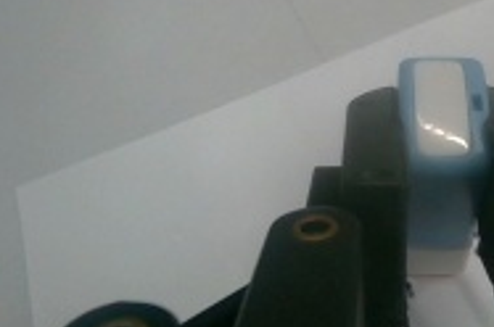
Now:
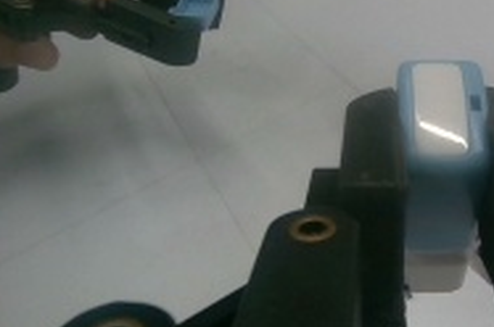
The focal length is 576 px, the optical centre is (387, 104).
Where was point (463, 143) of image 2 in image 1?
moved
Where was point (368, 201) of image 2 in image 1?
on the gripper
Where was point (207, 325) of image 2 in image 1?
on the gripper
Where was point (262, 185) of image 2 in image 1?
out of view
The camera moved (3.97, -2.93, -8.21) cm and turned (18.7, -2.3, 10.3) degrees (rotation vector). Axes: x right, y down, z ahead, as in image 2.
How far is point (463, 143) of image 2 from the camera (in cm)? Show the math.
Match in image 1: it moved, so can't triangulate
Estimated depth ~ 8.8 cm
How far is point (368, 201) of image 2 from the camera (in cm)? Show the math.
Match in image 1: it moves with the camera, so can't triangulate
Estimated depth ~ 7.3 cm
